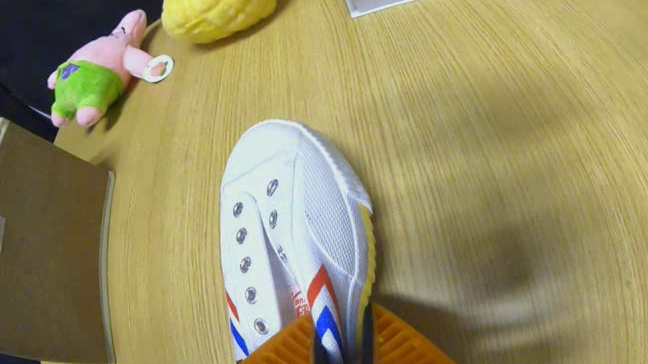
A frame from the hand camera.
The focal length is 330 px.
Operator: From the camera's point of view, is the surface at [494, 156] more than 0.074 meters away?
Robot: Yes.
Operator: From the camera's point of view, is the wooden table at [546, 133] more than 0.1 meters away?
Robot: Yes.
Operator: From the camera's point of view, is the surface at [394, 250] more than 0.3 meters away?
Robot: No.
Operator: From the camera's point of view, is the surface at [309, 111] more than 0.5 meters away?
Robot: No.
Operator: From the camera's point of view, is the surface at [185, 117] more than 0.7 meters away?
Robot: No.
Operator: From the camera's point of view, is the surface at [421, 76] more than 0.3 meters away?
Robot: No.
